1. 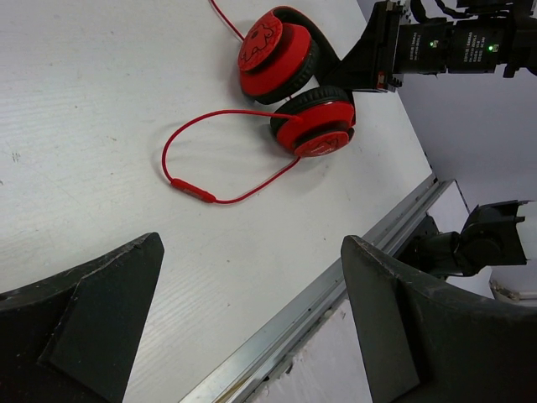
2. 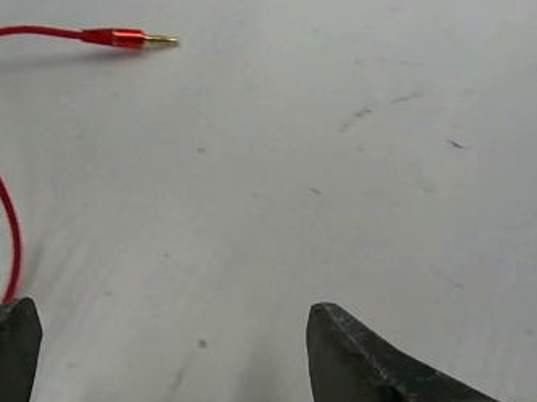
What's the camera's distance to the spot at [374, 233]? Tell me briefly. About 21.6 cm.
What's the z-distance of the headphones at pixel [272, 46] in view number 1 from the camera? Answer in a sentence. It's about 30.1 cm away.
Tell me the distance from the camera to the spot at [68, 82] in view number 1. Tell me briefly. About 24.7 cm.
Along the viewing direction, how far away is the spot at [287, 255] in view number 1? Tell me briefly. Roughly 34.4 cm.
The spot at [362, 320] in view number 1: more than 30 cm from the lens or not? no
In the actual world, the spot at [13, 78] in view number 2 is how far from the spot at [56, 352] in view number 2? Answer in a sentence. It's about 11.7 cm.
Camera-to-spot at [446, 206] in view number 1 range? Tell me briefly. About 65.2 cm.
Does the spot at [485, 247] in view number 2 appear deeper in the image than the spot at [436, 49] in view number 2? no
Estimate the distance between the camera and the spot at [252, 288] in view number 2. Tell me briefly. 20.3 cm.
